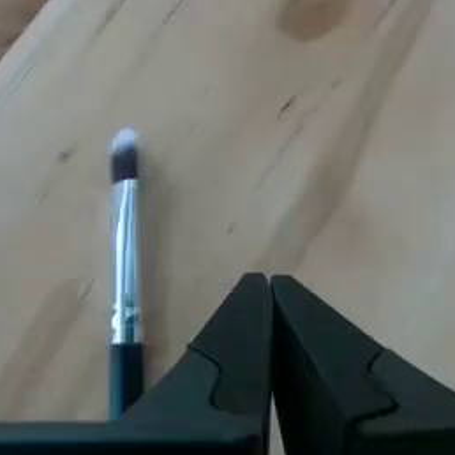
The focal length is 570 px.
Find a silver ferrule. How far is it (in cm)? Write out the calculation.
Location: (126, 191)
Opposite edges: (126, 180), (126, 343)
Size in the image = 343 - 180 = 163 px
Physical size: about 4.1 cm
Depth = focal length * physical size / size in the image = 570 * 4.1 / 163 = 14.3 cm
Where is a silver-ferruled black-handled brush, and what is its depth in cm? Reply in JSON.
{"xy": [126, 351], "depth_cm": 13.7}
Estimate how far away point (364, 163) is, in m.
0.157
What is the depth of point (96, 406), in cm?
13.6
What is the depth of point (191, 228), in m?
0.149
